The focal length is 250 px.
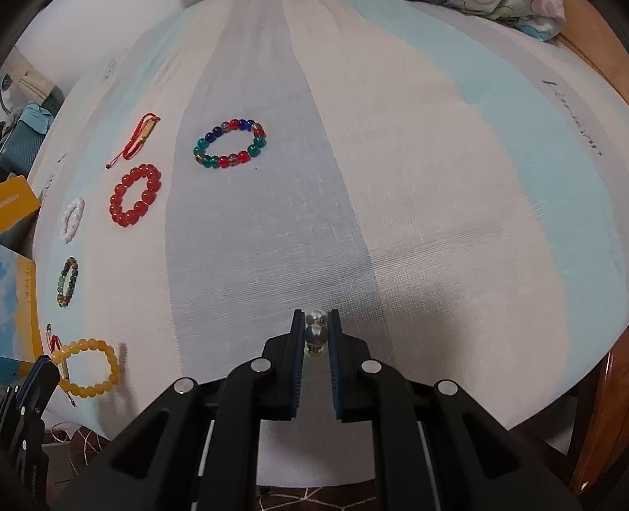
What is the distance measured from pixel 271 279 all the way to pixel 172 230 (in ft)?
0.331

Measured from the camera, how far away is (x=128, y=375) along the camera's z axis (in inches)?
6.02

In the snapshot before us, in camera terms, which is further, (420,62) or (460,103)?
(420,62)

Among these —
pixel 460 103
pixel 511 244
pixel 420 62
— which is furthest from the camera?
pixel 420 62

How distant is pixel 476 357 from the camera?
0.401 ft

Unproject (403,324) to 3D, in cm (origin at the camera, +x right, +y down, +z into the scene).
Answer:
(5.3, 4.1, 13.7)

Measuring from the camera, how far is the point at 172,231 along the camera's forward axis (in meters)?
0.182

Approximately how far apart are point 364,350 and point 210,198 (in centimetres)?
16.2

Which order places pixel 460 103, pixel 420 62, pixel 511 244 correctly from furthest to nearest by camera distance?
pixel 420 62 > pixel 460 103 > pixel 511 244

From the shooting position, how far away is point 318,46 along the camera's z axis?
245 mm

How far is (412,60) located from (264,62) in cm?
18.6

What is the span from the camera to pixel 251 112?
0.688ft

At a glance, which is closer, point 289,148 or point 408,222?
point 408,222

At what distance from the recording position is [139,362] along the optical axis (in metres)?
0.155

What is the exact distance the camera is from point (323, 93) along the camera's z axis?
0.203 meters

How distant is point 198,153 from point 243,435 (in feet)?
0.733

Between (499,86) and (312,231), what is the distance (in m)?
0.288

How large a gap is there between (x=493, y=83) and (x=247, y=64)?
0.316 metres

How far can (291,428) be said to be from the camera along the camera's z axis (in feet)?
0.420

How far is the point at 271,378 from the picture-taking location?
0.073 m

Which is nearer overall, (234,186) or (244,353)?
(244,353)

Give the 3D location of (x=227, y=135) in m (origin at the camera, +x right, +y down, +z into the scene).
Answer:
(-0.082, -0.113, 0.204)

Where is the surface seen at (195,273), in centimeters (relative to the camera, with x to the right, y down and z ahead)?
(-8.8, 1.3, 16.8)
